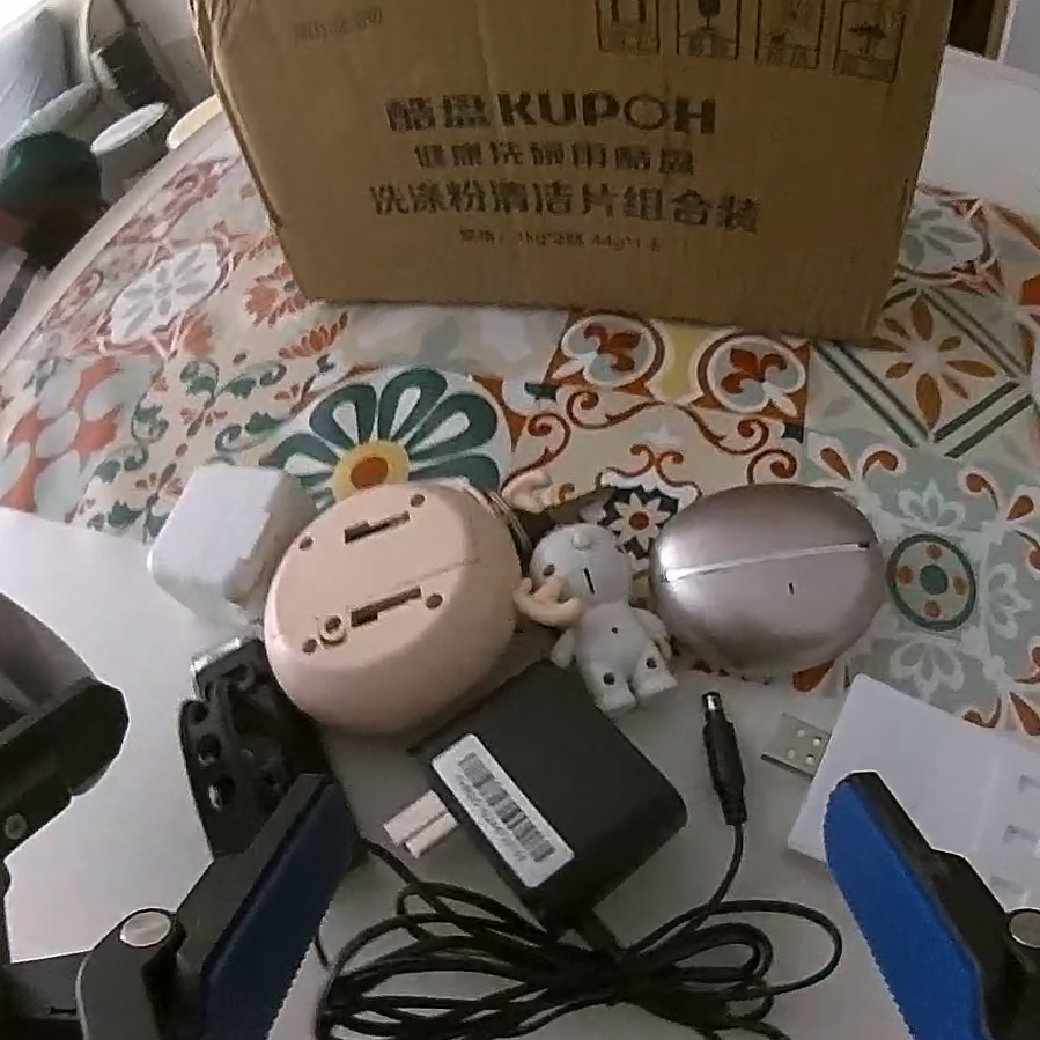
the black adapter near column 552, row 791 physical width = 0.051 m.
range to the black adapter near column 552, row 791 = 0.148 m.
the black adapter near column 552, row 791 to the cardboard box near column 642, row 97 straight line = 0.186 m.
